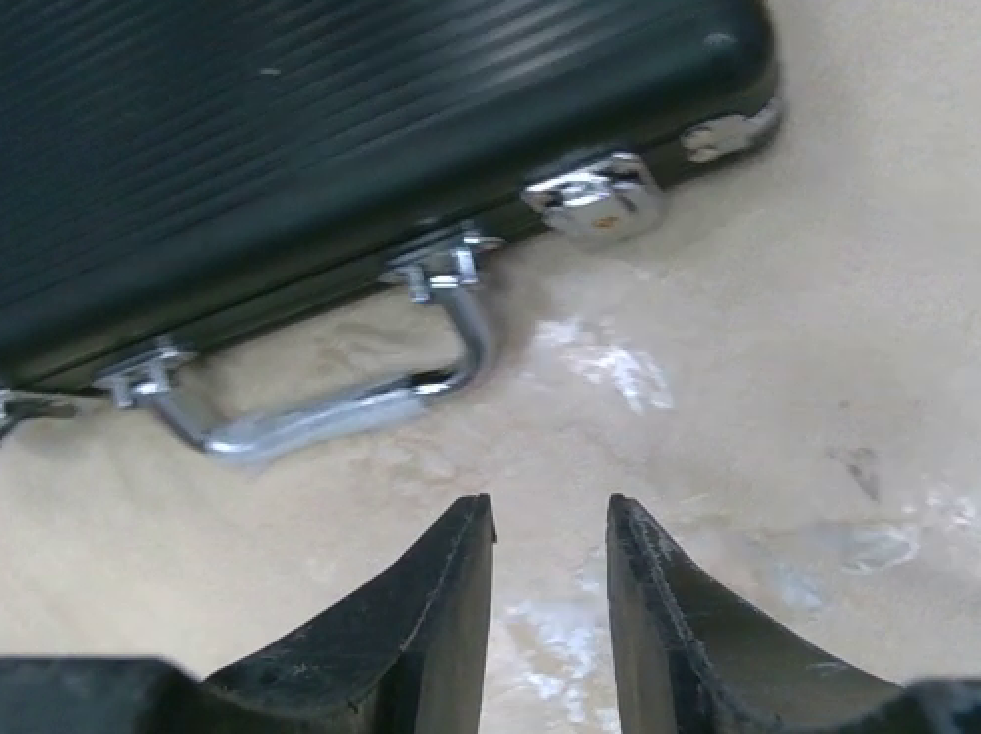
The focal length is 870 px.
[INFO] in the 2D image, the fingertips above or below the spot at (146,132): below
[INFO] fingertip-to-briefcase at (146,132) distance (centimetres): 16.2
